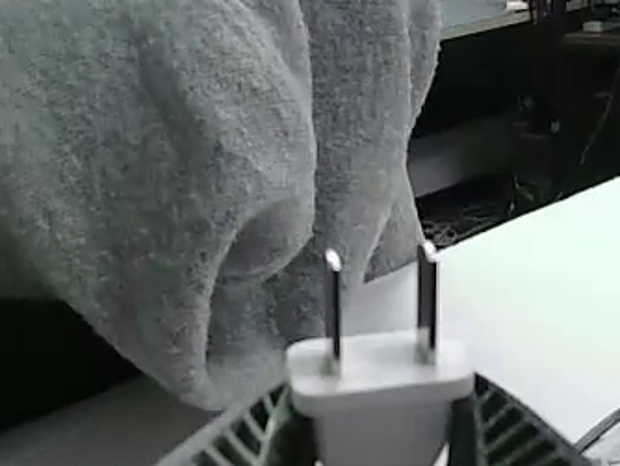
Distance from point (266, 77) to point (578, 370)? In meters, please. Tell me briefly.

Straight line: 0.213 m.

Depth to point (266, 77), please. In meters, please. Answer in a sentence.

It's 0.382 m away.

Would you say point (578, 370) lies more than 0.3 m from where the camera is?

yes

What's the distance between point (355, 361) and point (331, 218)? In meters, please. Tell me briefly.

approx 0.337 m

